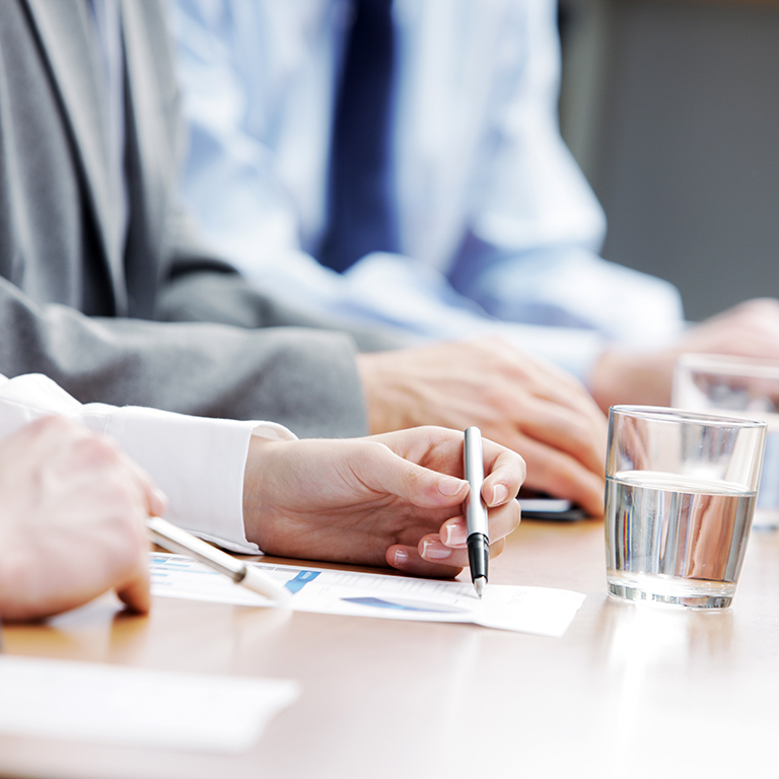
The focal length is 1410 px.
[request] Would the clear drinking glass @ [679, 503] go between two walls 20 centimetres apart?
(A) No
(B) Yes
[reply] (B) Yes
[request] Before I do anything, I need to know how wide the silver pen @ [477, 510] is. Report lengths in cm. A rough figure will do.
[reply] 1 centimetre
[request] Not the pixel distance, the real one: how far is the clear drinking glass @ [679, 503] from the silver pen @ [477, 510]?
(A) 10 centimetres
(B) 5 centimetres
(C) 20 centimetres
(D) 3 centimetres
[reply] (A) 10 centimetres
